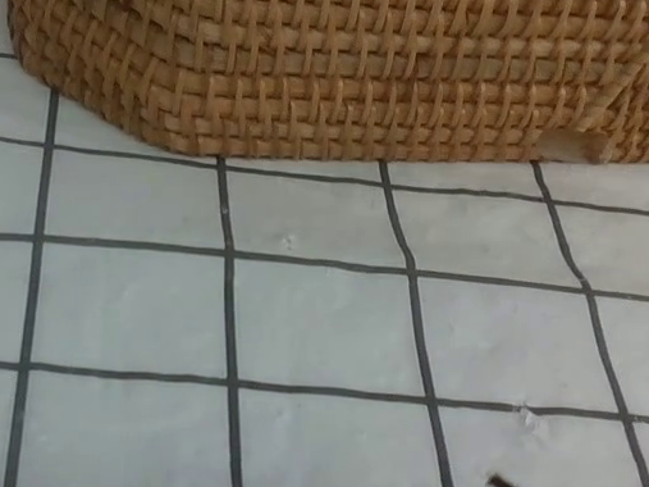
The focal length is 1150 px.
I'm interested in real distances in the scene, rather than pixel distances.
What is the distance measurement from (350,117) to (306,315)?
0.228 feet

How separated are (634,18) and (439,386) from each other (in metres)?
0.122

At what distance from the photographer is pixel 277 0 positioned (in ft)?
1.005

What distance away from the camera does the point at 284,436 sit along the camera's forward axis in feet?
0.871

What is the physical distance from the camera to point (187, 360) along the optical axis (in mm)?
276

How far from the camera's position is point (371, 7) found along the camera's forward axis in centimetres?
31.4

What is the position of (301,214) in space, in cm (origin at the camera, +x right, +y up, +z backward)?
(-0.7, 0.8, -32.7)

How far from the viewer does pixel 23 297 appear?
278 millimetres

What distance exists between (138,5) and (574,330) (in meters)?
0.144

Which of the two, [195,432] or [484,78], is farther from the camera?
[484,78]

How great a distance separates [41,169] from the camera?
0.315 meters

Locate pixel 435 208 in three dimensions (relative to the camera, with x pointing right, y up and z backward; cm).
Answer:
(3.2, 1.0, -34.2)

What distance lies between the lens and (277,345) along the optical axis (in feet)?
0.939

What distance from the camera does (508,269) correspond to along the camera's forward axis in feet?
1.079

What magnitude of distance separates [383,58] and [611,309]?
9.3 centimetres

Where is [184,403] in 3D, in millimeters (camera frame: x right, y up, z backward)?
(-32, -37, -265)

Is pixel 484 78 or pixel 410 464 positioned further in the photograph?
pixel 484 78

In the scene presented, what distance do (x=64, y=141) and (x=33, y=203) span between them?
0.029 m

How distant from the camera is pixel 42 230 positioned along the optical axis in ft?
0.973

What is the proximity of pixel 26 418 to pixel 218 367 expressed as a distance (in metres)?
0.049
